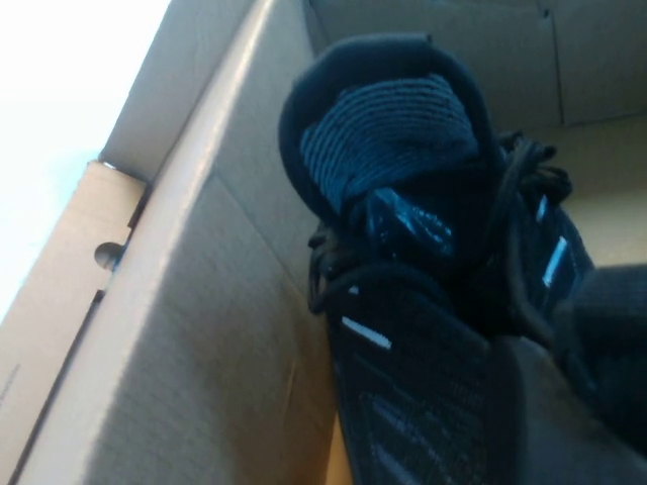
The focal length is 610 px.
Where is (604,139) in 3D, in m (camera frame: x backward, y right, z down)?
(-0.311, 0.144, -0.056)

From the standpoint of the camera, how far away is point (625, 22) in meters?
0.27

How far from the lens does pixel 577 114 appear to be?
320 millimetres

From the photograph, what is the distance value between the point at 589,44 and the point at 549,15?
0.086ft

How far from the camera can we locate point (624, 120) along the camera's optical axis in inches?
12.34

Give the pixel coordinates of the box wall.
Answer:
(202, 303)

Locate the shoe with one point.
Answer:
[404,202]

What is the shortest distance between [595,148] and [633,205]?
42 millimetres

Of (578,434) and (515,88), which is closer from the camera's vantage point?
(578,434)

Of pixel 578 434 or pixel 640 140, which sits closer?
pixel 578 434

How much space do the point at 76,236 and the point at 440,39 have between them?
0.663 feet

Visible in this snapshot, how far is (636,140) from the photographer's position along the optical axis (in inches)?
11.91

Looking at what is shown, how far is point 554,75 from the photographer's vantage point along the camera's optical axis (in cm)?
30.1

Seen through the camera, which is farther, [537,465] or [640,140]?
[640,140]

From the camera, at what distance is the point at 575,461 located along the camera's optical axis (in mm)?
67

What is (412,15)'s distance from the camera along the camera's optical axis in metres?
0.29

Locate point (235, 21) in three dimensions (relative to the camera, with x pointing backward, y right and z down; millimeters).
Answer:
(-268, -37, -101)

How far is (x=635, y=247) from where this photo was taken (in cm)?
26.9

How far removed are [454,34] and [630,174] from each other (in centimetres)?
10.7
